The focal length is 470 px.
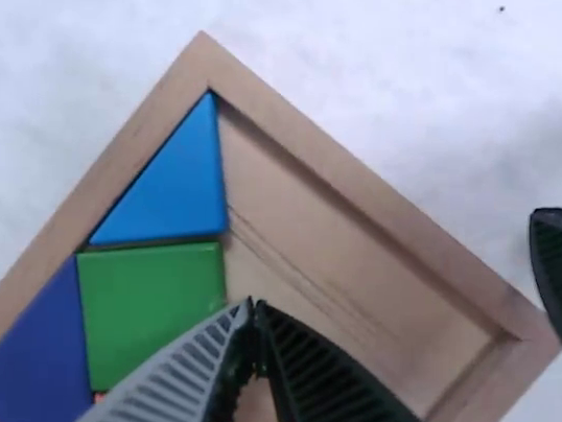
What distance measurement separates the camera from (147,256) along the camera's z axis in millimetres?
127

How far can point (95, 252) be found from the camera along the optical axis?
130 mm

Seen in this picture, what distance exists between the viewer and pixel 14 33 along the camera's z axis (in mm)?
129

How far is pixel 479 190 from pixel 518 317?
3.6 centimetres

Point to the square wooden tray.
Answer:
(365,207)

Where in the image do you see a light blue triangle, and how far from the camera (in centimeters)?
(172,185), 12.6 centimeters

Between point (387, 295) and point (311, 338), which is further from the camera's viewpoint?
point (387, 295)

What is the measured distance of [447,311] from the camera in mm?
131

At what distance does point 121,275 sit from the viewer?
0.419 feet

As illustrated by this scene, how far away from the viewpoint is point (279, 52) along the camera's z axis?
0.419 feet

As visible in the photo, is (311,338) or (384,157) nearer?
(311,338)

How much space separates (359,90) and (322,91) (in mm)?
10

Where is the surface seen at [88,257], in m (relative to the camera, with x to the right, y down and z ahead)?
(-0.052, 0.013, 0.128)

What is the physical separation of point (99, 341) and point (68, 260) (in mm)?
24

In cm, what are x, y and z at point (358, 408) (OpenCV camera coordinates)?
(1.4, 3.6, 8.6)

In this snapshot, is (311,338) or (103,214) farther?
(103,214)

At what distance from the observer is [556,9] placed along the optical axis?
0.410 feet

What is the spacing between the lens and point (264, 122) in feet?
0.413

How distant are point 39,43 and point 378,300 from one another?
0.117 metres

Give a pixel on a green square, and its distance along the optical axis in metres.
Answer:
(150, 300), 0.128 metres
